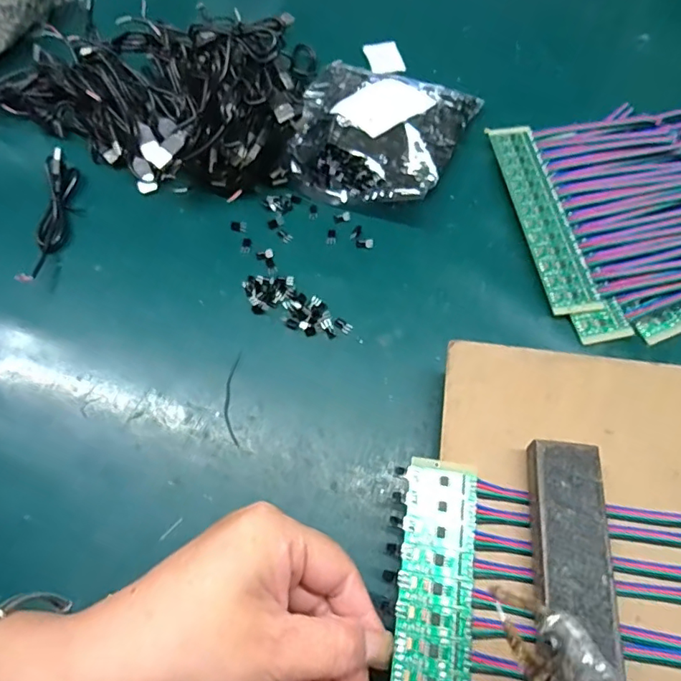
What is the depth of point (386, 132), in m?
0.38
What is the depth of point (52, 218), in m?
0.38
